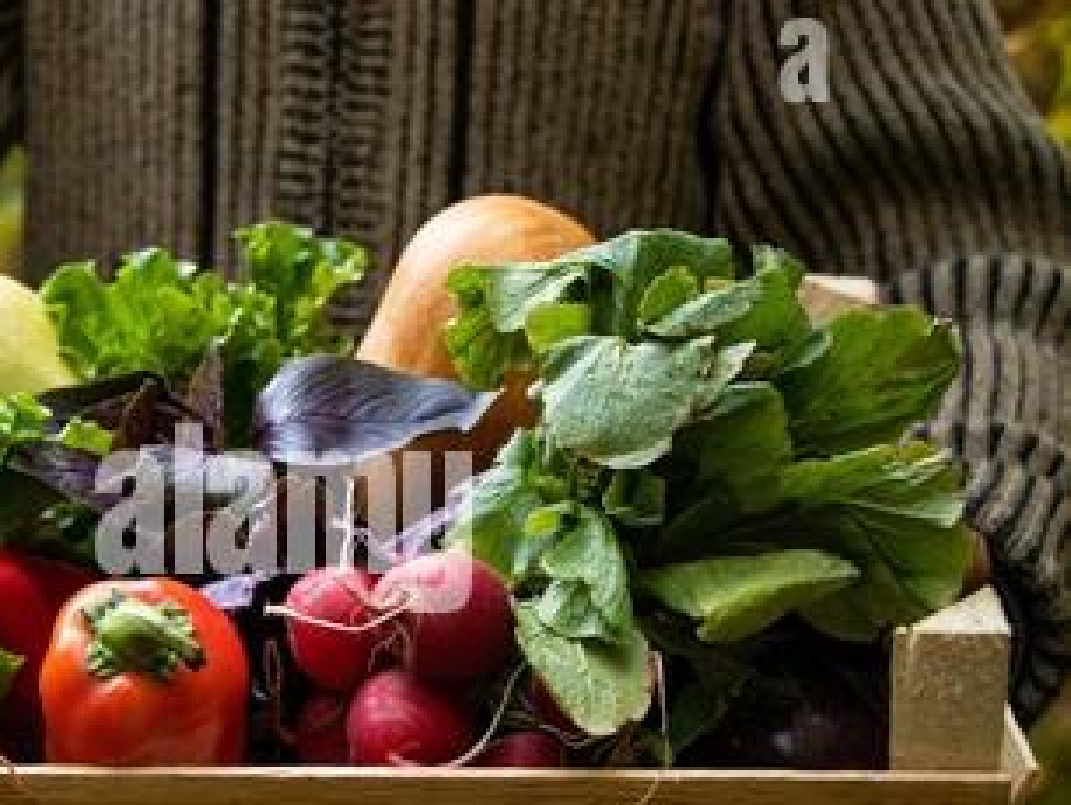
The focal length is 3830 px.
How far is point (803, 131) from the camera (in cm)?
134.4
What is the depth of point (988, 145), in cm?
133.2
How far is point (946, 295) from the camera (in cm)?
131.1
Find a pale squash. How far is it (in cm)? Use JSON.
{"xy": [446, 253], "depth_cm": 118.8}
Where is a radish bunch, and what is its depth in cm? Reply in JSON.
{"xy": [400, 659], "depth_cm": 108.0}
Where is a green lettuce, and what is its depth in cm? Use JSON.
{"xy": [208, 313], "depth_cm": 119.8}
